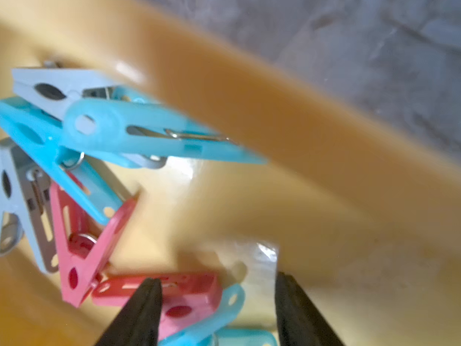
To get my fingers lined up with the clothespins at x=100, y=133, which way and how far do I move sideways, in mm? Use a full sentence.
The lateral move that lines the hand up with the clothespins at x=100, y=133 is 34mm left.
Give the depth of the clothespins at x=100, y=133 relative to the camera. Give it in mm. Use a full sentence.
The distance between the camera and the clothespins at x=100, y=133 comes out to 70mm.
